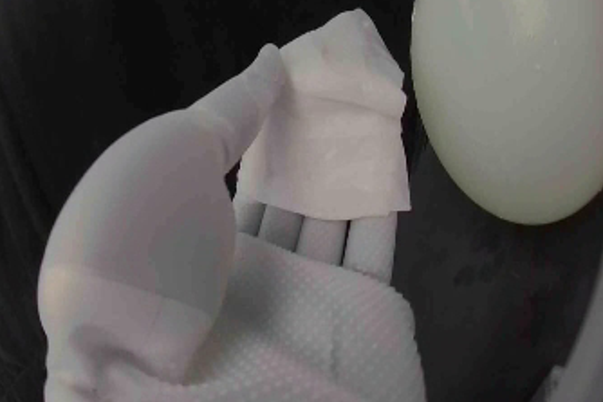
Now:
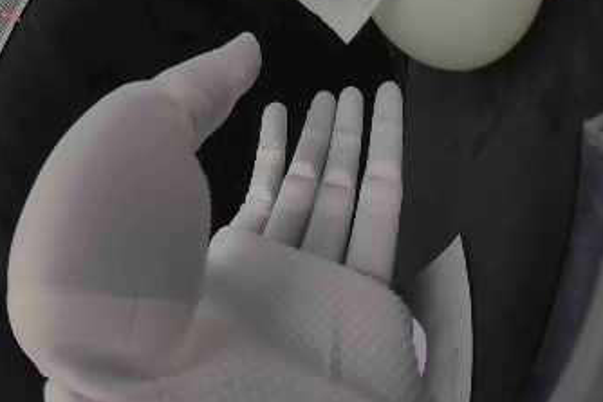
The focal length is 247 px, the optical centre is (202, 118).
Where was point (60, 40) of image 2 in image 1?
out of view
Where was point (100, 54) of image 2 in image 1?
out of view
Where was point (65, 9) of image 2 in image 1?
out of view
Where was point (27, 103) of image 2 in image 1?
out of view
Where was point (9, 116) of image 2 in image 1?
out of view
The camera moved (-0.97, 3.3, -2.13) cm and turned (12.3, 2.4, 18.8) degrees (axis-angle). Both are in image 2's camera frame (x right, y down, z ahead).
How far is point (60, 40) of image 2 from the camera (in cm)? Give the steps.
In image 1: out of view, so can't triangulate
Depth ≈ 92.1 cm
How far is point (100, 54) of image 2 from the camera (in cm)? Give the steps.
In image 1: out of view, so can't triangulate
Depth ≈ 83.3 cm
